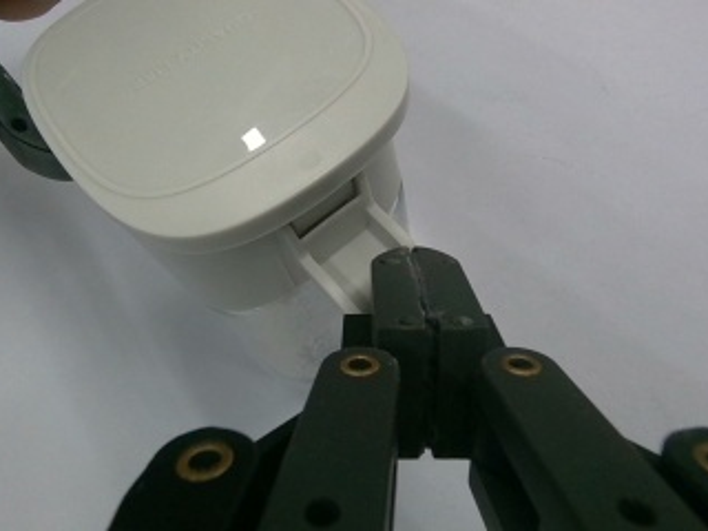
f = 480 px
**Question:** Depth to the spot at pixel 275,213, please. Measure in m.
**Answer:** Roughly 0.105m.

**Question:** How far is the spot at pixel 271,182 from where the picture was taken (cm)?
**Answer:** Depth: 10.5cm.

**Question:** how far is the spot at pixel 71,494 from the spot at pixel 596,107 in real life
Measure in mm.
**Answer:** Best guess: 285mm.

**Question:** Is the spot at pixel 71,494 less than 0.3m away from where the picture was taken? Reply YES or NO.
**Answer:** YES

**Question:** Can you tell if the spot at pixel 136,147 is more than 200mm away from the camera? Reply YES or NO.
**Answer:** NO

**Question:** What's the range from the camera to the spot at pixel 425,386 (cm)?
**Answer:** Maybe 8.0cm.

